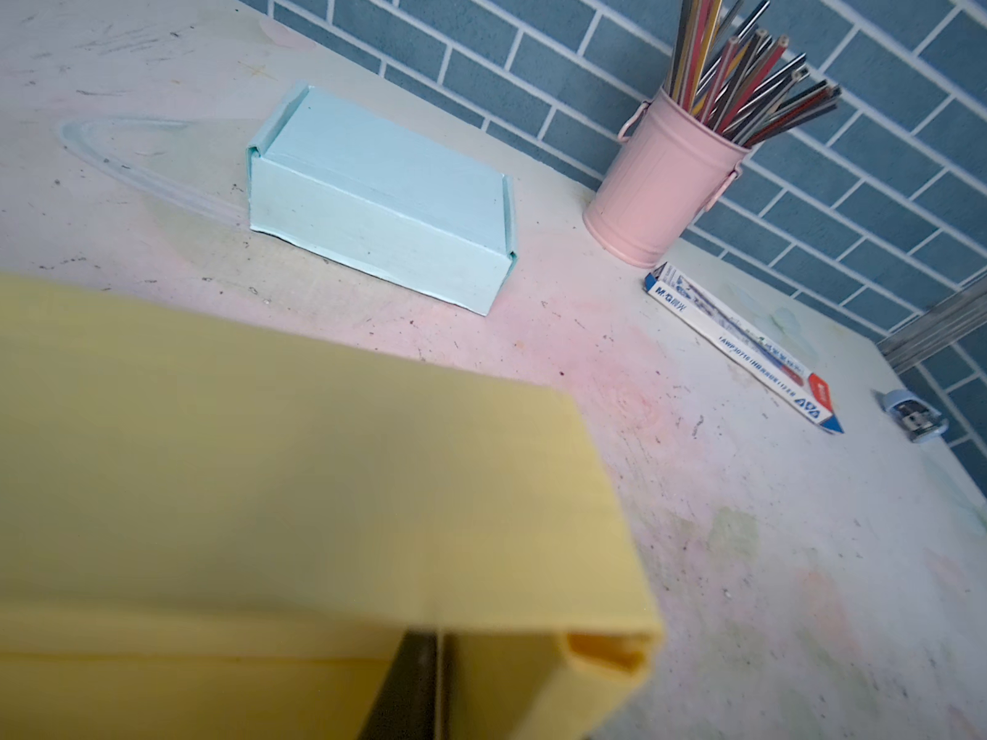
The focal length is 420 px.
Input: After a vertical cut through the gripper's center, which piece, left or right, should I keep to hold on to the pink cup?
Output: Right.
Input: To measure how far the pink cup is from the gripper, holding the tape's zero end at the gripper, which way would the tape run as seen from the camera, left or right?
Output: Right.
